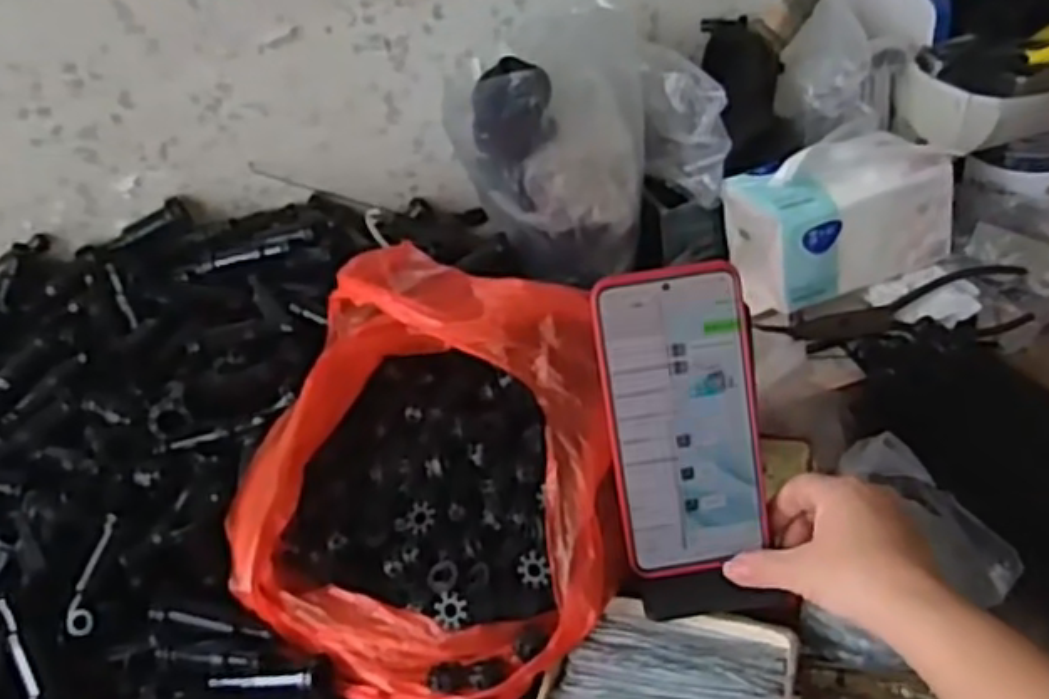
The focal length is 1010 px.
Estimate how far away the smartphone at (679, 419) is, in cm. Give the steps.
Edges: (663, 267), (707, 568)
True size parallel to the image plane ≈ 16.0 cm
Apparent size = √((707 − 663)² + (568 − 267)²) = 304 px
Distance = focal length × true size / apparent size = 1010 × 16.0 / 304 = 53.2 cm
